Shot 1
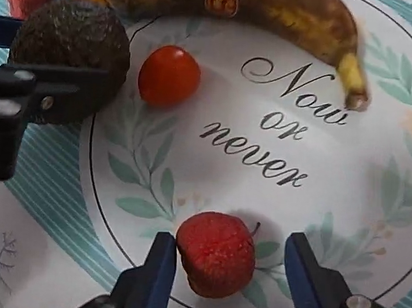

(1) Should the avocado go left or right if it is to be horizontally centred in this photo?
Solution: Right
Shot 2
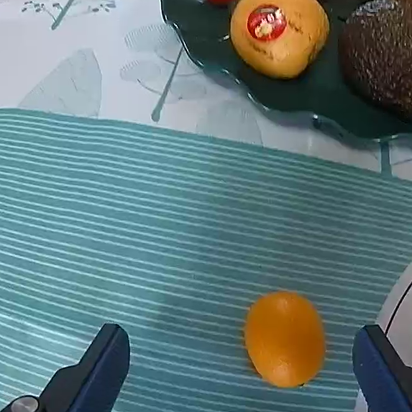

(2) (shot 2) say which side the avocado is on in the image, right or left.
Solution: Right
